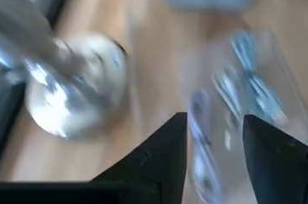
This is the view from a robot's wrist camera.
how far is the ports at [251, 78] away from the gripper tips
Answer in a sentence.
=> The straight-line distance between the gripper tips and the ports at [251, 78] is 192 millimeters.
